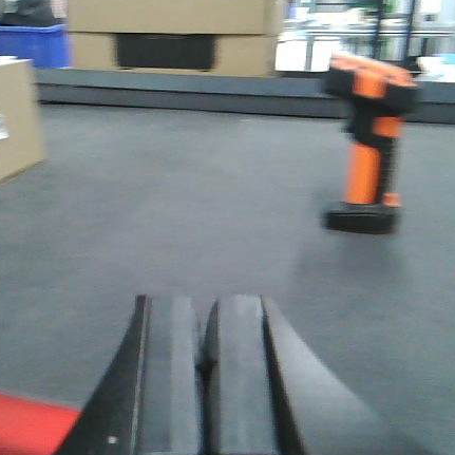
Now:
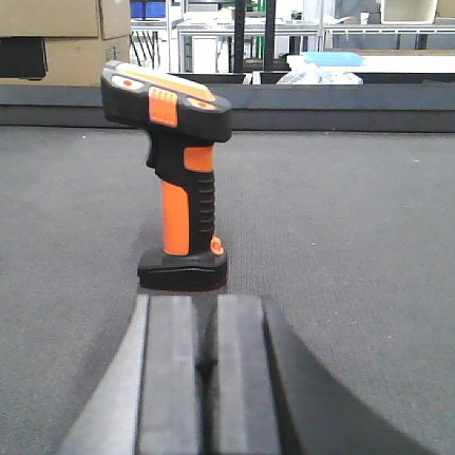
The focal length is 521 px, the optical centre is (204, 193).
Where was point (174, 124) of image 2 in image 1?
[374, 96]
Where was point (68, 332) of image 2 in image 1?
[279, 248]
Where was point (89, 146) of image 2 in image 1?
[253, 127]
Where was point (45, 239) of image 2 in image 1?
[241, 191]
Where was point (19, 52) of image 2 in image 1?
[195, 47]
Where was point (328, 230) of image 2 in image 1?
out of view
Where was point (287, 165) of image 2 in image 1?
[438, 151]
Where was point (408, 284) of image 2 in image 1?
out of view
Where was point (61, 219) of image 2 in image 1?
[248, 178]
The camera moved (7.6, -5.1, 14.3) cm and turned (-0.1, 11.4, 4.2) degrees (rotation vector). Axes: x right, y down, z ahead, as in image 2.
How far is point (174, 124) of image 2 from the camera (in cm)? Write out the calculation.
Match in image 1: (374, 96)
Lens distortion: small
Without the rotation = (374, 96) rotated by (0.1, -11.4, -4.2) degrees = (258, 91)
Parallax in x = 258 - 174 = 84 px
Pixels from centre = 258 - 204 = 54 px
Depth = (focal length · move right - pixels from centre · move ahead) / parallax = (521 · 7.6 - 54 · 14.3) / 84 = (3959.6 - 772.2) / 84 = 3187.4 / 84 = 37.9 cm
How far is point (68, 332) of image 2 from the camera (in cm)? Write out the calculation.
Match in image 1: (279, 248)
Lens distortion: small
Without the rotation = (279, 248) rotated by (0.1, -11.4, -4.2) degrees = (179, 245)
Parallax in x = 179 - 68 = 111 px
Pixels from centre = 179 - 204 = -25 px
Depth = (focal length · move right - pixels from centre · move ahead) / parallax = (521 · 7.6 - (-25) · 14.3) / 111 = (3959.6 - (-357.5)) / 111 = 4317.1 / 111 = 38.9 cm
